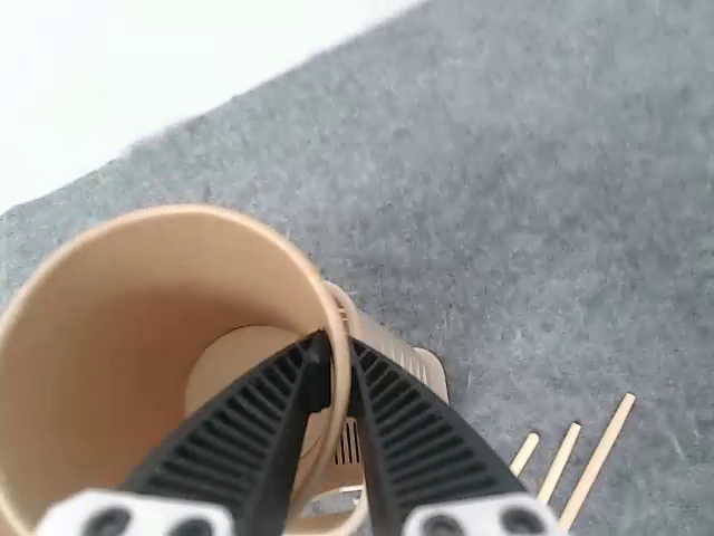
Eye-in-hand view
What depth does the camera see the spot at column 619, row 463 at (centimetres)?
25.1 cm.
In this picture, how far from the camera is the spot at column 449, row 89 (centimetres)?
33.9 cm.
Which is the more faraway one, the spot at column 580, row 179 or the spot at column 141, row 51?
The spot at column 141, row 51.
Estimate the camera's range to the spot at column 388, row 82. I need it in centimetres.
35.9 cm.
